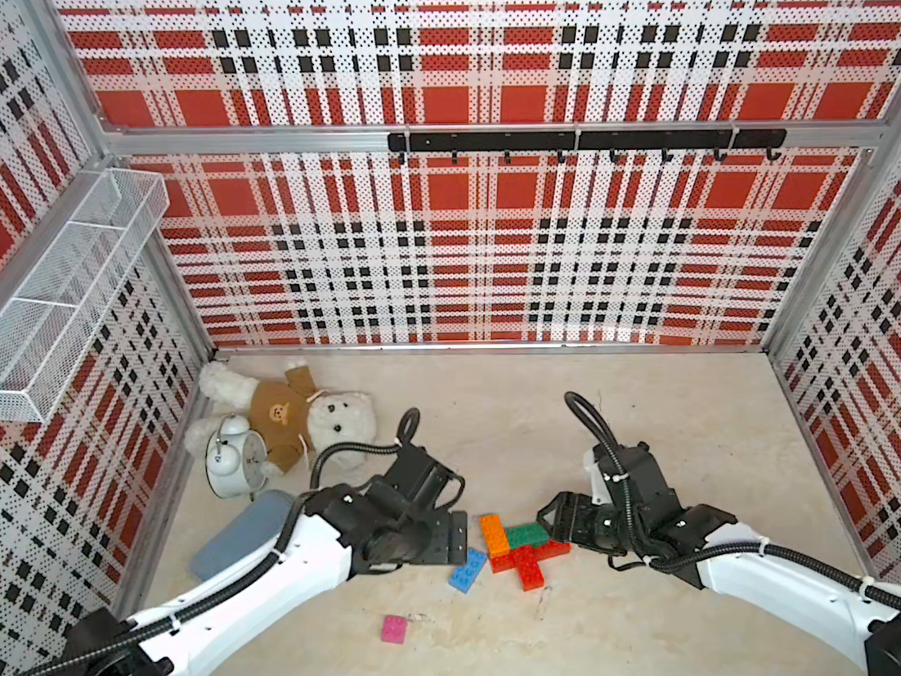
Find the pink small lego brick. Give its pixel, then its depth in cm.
(393, 627), 86.2 cm
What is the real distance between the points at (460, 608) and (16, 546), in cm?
58.8
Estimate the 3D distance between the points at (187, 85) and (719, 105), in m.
0.782
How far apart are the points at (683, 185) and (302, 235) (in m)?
0.664
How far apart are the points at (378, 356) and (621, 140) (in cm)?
64.1
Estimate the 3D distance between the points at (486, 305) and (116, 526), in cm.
77.4
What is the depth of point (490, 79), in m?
0.866
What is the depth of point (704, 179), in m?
0.996
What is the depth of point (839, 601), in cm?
48.6
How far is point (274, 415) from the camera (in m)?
1.028
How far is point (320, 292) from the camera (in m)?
1.179
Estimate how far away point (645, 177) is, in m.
0.995
